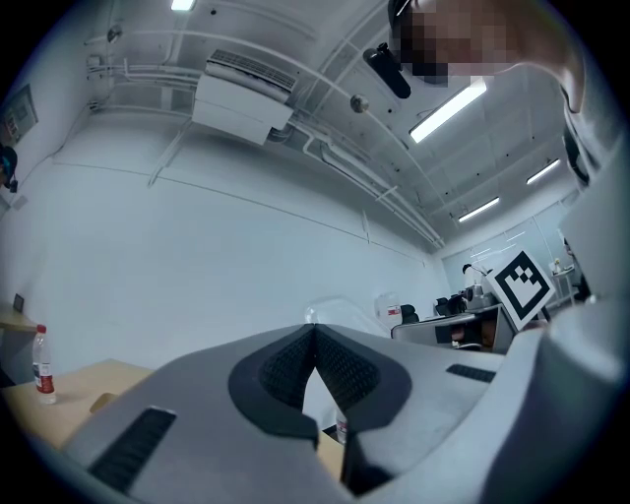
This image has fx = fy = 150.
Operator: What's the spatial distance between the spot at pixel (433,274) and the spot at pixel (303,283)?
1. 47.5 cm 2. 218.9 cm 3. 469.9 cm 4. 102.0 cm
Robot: 3
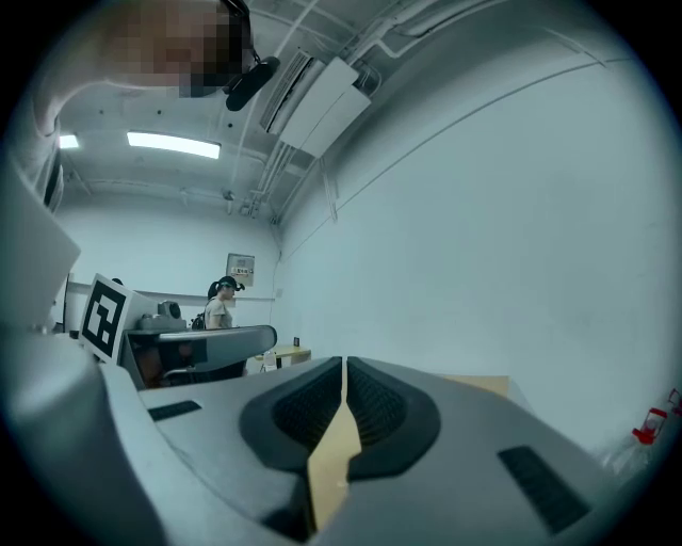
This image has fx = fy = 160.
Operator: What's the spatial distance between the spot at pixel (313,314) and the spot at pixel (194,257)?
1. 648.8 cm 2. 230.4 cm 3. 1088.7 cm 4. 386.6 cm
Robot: 2
